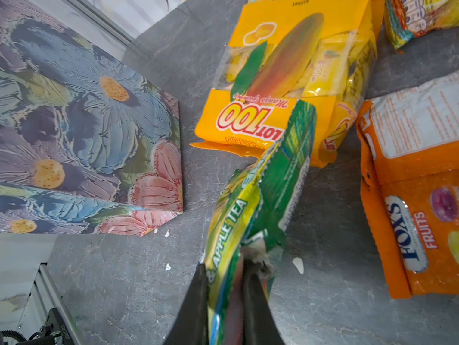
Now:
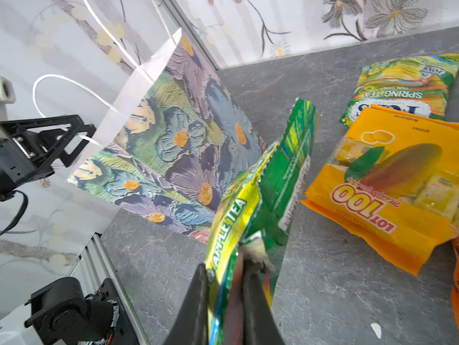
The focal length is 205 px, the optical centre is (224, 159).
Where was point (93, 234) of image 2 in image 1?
[39, 265]
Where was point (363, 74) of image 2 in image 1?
out of view
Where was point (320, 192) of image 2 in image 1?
[207, 124]
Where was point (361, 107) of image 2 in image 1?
hidden
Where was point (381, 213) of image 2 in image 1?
[268, 121]
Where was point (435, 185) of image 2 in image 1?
[320, 62]
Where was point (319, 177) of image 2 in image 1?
[205, 108]
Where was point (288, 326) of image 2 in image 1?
hidden
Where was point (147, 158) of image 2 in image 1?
out of view
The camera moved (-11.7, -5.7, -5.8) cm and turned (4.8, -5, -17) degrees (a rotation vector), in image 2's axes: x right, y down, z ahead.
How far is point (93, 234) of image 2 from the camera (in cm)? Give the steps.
In image 1: (39, 265)
Lens distortion: small, but non-square pixels can throw off triangulation
Depth ≈ 67.6 cm
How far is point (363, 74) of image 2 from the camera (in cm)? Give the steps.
In image 1: out of view, so can't triangulate
Depth ≈ 38.3 cm
